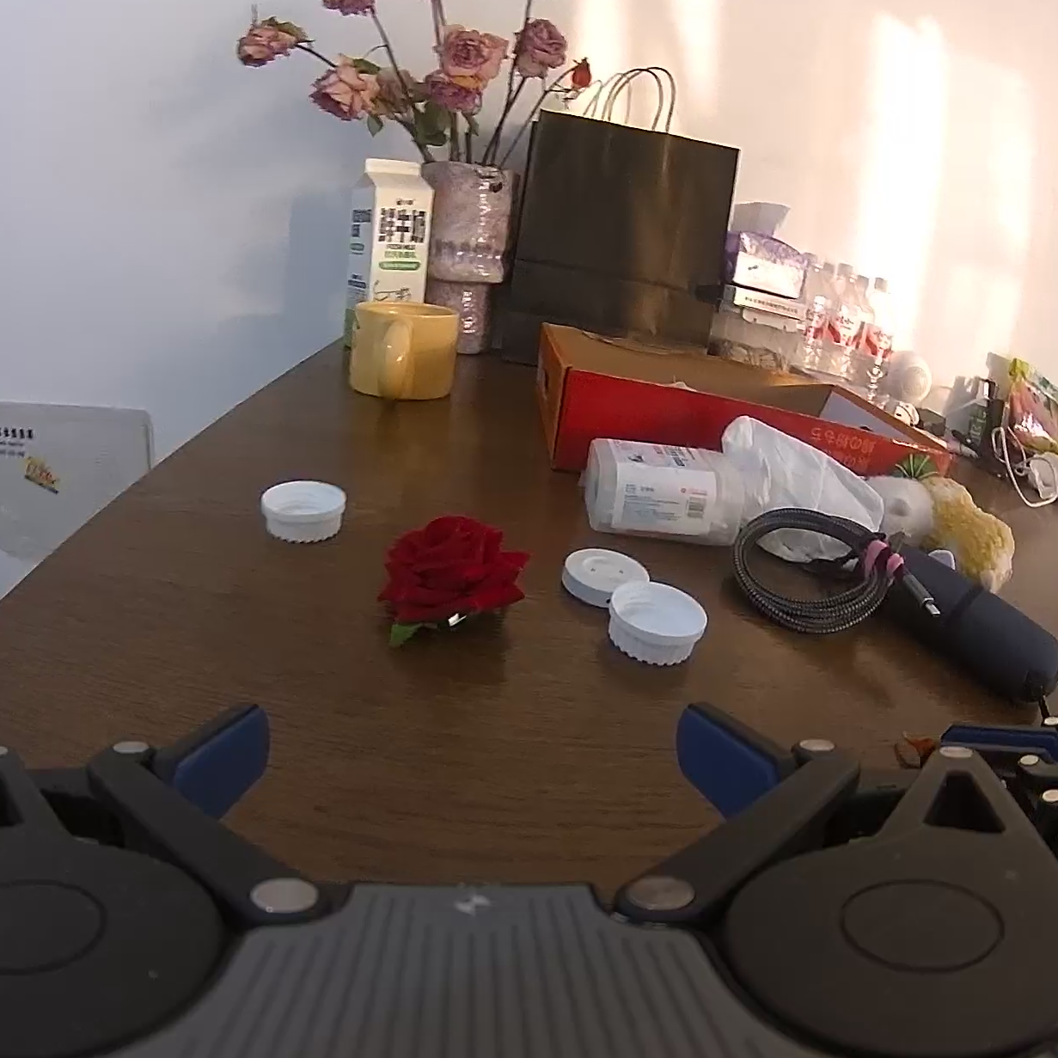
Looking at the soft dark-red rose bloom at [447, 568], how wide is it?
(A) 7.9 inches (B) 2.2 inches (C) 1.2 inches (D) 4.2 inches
B
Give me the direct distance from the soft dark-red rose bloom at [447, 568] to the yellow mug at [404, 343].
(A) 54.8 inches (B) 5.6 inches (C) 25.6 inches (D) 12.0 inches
D
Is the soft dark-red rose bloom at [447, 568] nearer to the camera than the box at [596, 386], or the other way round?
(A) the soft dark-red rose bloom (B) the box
A
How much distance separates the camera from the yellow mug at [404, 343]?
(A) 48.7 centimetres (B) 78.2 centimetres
A
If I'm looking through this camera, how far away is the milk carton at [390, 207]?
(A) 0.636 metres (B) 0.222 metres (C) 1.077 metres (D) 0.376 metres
A
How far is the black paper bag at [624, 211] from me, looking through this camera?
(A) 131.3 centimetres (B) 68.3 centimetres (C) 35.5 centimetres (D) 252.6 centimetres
B
